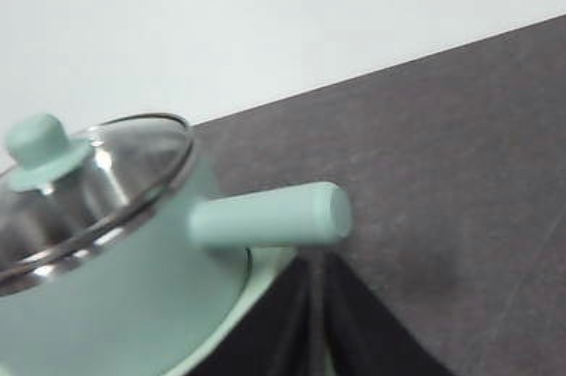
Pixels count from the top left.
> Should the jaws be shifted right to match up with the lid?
No.
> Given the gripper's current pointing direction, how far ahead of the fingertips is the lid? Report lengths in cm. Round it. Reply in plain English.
Projected onto the approach axis, the distance from the fingertips to the lid comes to 19 cm.
